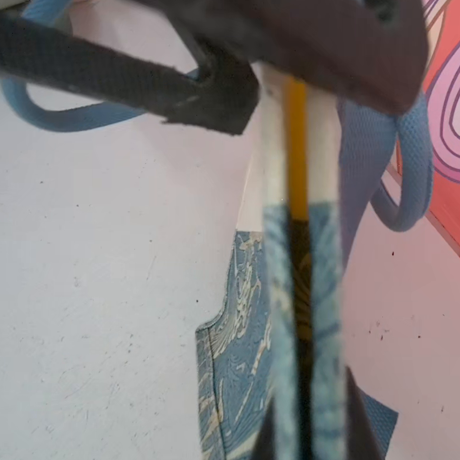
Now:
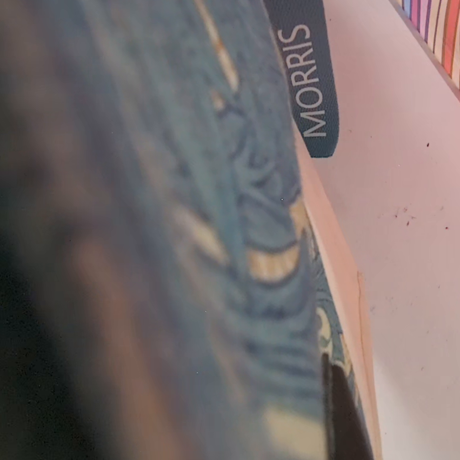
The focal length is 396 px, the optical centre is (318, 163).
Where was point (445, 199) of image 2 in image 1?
[414, 307]
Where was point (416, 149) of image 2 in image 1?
[382, 260]
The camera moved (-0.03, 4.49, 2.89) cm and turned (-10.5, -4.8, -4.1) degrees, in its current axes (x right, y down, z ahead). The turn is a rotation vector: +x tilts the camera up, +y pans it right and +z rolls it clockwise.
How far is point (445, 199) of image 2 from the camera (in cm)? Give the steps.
Same point in image 1: (414, 307)
Lens distortion: small, but non-square pixels can throw off triangulation
Depth by eye ≈ 47.5 cm
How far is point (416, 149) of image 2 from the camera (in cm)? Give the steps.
Same point in image 1: (382, 260)
Lens distortion: small, but non-square pixels can throw off triangulation
Depth by eye ≈ 47.9 cm
